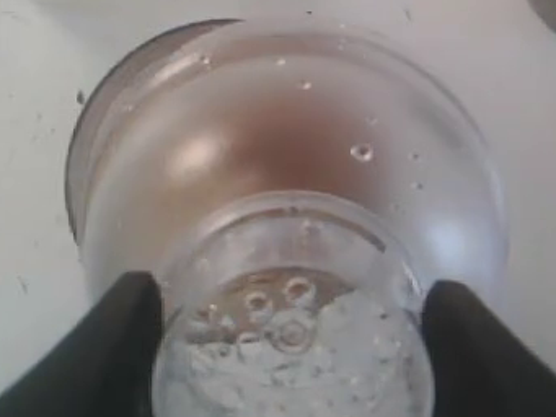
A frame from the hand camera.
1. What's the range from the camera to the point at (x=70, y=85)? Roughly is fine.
14 inches
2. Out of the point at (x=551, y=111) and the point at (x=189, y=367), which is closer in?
the point at (x=189, y=367)
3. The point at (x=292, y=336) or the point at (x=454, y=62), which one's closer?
the point at (x=292, y=336)
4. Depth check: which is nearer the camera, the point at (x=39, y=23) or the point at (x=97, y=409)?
the point at (x=97, y=409)
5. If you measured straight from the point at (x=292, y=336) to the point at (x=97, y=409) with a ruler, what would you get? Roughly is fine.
1 inch
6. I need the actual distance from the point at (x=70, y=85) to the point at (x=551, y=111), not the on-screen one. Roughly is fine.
8 inches
